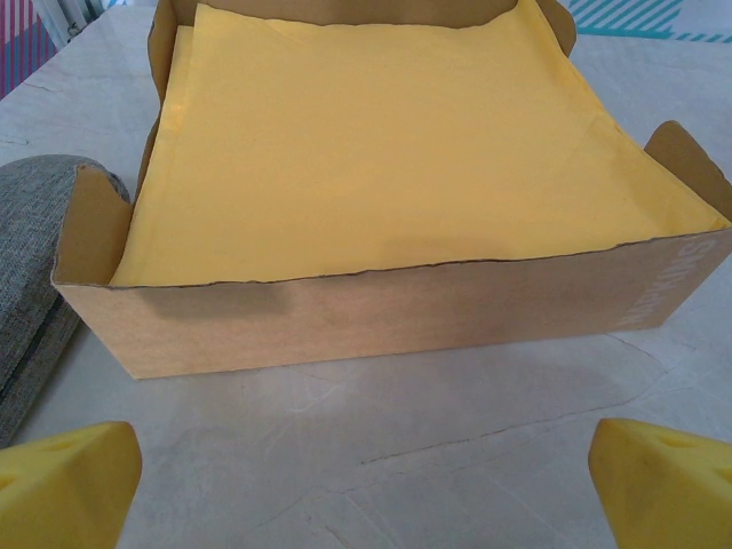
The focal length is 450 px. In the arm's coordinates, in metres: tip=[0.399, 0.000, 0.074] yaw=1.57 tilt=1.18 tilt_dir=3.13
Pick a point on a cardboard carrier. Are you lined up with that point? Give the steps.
Cardboard carrier: at (172, 331)
Where the gripper would land if it went straight down: (356, 515)
Offset right in the image ~ -0.056 m
Offset up in the image ~ 0.041 m
Image right, in the arm's axes = (cos(yaw), sin(yaw)) = (cos(1.57), sin(1.57)) = (0.001, 1.000)
Image up, in the arm's axes = (-sin(yaw), cos(yaw)) = (-1.000, 0.001)
Move = offset right * image right + offset up * image up = -0.056 * (0.001, 1.000) + 0.041 * (-1.000, 0.001) = (-0.041, -0.056) m
Target = tip + move = (0.399, 0.000) + (-0.041, -0.056) = (0.358, -0.056) m
Distance to move = sqrt((-0.041)**2 + (-0.056)**2) = 0.069 m
Lined up (within 0.02 m)? 0.069 >= 0.02, so no
